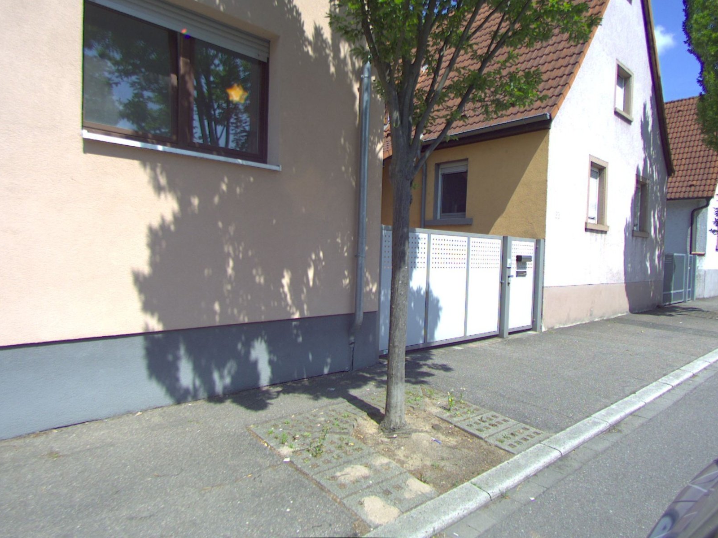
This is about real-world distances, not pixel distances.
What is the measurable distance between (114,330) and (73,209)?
967 millimetres

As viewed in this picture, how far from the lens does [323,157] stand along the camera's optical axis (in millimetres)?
4926

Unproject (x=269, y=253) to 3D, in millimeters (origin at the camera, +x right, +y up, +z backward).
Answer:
(-912, 150, -4529)

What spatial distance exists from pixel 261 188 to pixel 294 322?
1408mm

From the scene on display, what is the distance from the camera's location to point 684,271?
52.8ft

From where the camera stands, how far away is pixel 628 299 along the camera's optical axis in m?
12.0

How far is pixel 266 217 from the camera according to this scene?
176 inches

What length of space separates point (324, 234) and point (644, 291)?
11.6 m

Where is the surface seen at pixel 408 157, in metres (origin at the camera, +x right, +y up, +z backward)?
(0.39, 0.86, -3.58)

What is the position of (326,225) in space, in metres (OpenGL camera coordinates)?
(-0.37, 0.48, -5.02)

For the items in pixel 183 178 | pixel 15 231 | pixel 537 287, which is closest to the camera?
pixel 15 231

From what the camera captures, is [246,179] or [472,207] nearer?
[246,179]

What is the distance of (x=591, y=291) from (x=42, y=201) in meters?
10.4

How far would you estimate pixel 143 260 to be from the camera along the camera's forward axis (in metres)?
3.70

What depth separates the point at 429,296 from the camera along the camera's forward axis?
6606mm

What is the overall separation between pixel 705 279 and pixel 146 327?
68.1ft

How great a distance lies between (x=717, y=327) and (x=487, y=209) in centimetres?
576

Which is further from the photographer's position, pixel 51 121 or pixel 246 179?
pixel 246 179

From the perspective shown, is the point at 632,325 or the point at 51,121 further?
the point at 632,325

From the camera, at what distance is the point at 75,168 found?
3313 mm

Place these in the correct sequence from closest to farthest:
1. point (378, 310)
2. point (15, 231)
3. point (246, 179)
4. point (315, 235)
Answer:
point (15, 231)
point (246, 179)
point (315, 235)
point (378, 310)

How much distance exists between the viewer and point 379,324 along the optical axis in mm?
5819

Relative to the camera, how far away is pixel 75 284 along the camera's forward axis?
133 inches
